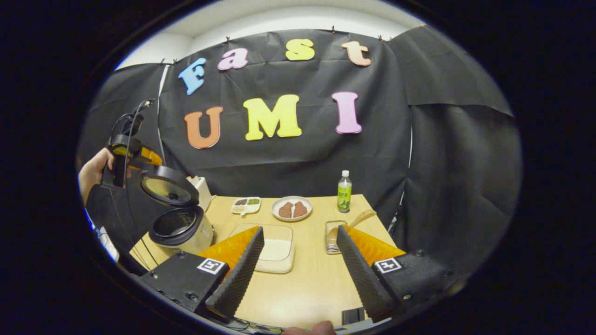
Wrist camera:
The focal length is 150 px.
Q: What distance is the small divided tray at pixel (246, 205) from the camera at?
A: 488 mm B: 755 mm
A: B
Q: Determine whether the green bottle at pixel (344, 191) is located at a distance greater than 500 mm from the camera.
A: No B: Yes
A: B
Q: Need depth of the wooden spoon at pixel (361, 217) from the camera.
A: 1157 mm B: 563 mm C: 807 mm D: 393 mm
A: D
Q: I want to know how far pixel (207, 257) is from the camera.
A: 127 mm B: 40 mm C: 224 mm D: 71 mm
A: D
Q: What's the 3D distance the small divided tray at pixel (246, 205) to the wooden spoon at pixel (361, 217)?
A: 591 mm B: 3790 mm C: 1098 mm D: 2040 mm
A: A
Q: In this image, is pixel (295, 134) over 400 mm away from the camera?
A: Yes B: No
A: A
